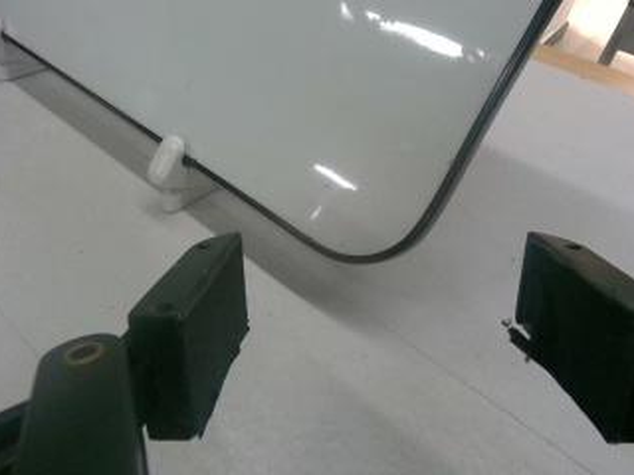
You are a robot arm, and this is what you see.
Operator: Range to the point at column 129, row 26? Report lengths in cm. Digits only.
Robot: 21.3
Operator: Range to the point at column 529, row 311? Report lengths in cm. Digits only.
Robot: 9.4
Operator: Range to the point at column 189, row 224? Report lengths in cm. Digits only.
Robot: 20.6
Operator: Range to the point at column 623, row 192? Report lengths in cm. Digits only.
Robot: 23.9
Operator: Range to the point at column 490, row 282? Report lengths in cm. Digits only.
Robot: 19.0
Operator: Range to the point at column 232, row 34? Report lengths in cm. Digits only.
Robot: 18.4
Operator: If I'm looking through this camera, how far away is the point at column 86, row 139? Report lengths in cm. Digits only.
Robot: 24.6
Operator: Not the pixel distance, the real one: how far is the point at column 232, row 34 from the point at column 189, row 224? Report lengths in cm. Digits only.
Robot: 8.6
